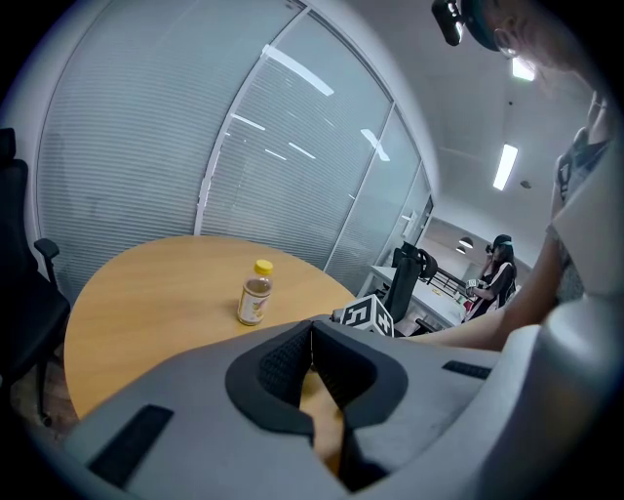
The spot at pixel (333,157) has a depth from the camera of 953 millimeters.
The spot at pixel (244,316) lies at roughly 330 millimeters from the camera.
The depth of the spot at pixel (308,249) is 1222 millimeters.
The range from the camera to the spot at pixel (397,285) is 734 millimeters.
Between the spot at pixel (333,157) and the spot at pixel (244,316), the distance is 1093 millimeters.
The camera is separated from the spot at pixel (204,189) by 620 millimeters.
